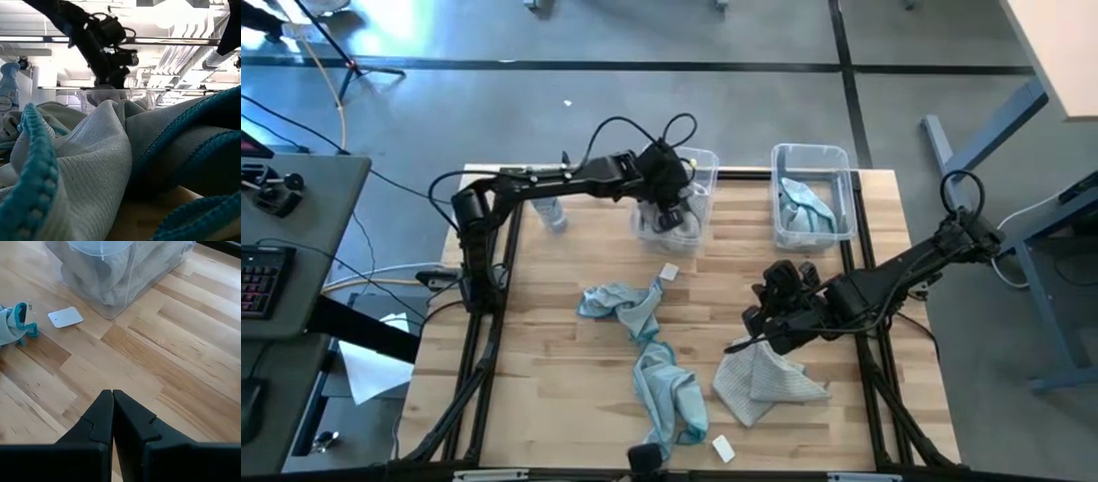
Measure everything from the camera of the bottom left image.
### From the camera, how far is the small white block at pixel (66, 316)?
Around 36.3cm

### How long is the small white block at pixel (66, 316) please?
Around 5.0cm

